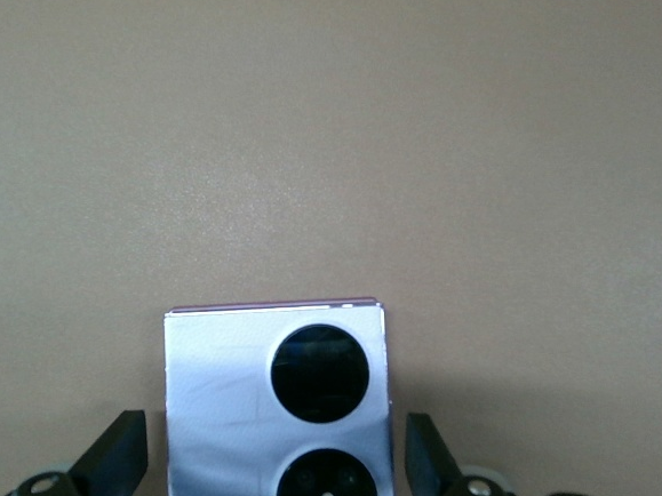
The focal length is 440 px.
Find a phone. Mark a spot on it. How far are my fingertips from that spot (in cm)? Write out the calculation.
Where the fingertips would meet: pixel (280, 424), depth ≈ 16.4 cm
Phone: pixel (279, 399), depth ≈ 14.6 cm
Forward = object depth - fingertip depth = 14.6 - 16.4 = -1.8 cm
Right of the fingertips ≈ 0.1 cm
Down from the fingertips ≈ -1.5 cm
Straight-line distance = sqrt(forward^2 + right^2 + down^2) = sqrt((-1.8)^2 + 0.1^2 + (-1.5)^2) = 2.3 cm
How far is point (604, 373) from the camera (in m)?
0.163
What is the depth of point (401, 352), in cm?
16.4
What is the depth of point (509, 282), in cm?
16.7
